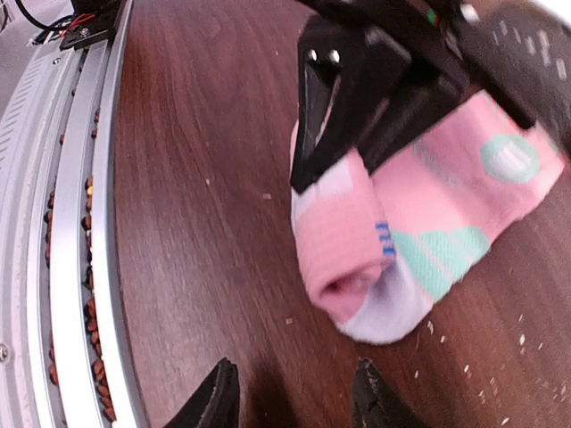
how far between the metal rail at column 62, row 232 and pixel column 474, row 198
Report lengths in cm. Approx. 24.0 centimetres
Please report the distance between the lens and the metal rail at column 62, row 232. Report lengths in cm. Approx. 14.0 centimetres
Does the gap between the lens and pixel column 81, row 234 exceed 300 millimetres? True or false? False
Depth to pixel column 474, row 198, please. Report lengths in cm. Approx. 15.5 centimetres
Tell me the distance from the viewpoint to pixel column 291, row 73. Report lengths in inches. Approx. 8.4 inches
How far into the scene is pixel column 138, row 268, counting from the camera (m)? Approx. 0.135 metres
